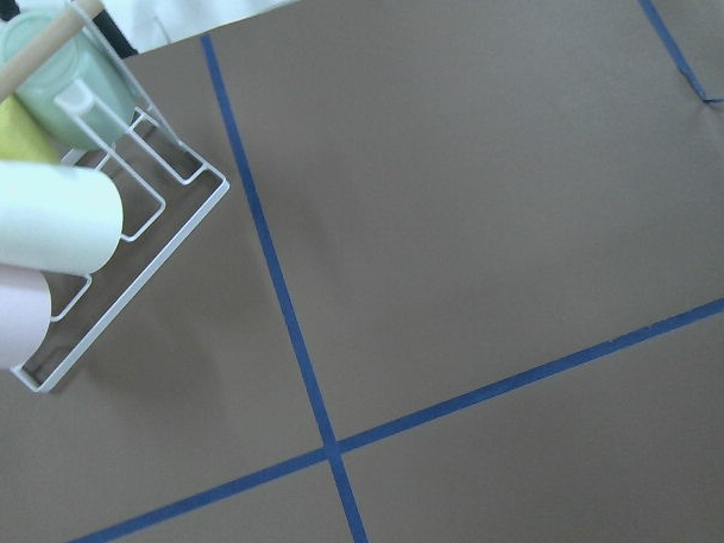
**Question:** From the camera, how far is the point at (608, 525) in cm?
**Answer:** 39.7 centimeters

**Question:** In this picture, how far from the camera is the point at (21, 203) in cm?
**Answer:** 32.8 centimeters

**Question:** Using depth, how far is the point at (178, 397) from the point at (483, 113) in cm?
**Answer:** 35.1 centimeters

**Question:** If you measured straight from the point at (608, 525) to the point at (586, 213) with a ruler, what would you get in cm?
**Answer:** 24.2 centimeters

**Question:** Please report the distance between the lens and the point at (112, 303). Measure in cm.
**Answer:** 45.8 centimeters

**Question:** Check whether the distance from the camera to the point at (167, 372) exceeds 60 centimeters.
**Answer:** No

